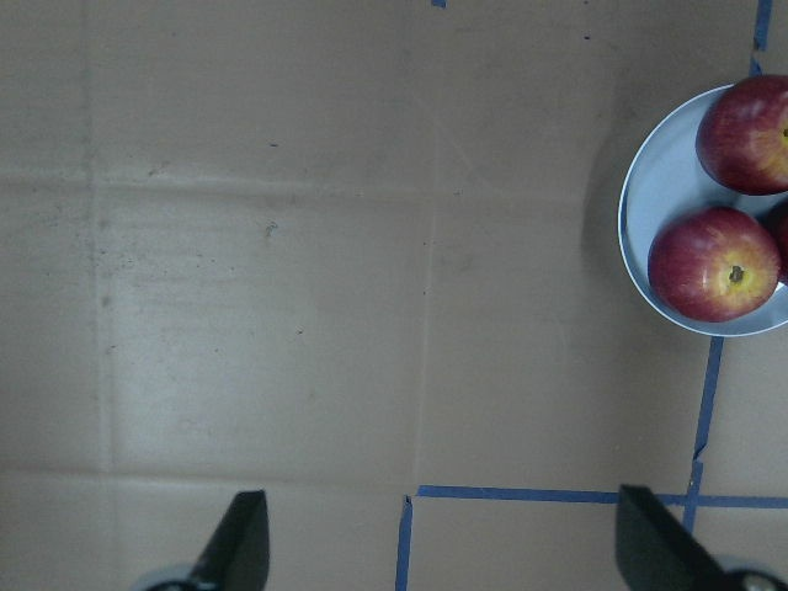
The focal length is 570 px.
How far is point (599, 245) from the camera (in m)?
0.435
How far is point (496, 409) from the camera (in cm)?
45.5
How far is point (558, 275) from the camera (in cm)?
43.8
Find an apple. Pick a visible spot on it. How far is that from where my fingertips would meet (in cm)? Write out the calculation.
Where the fingertips would meet: pixel (440, 505), depth ≈ 16.0 cm
Apple: pixel (743, 132), depth ≈ 35.9 cm
Forward = object depth - fingertip depth = 35.9 - 16.0 = 19.9 cm
Right of the fingertips ≈ 20.5 cm
Down from the fingertips ≈ -16.1 cm
Total distance = √(forward² + right² + down²) = √(19.9² + 20.5² + (-16.1)²) = 32.8 cm
